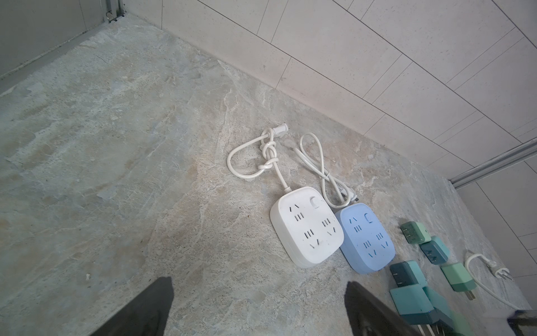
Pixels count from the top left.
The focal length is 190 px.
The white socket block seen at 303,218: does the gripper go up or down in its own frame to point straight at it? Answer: Down.
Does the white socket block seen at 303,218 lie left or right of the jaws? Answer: Right.
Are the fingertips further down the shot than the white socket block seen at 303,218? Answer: Yes.
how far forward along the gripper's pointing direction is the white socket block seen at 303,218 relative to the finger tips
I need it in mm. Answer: Approximately 152 mm.
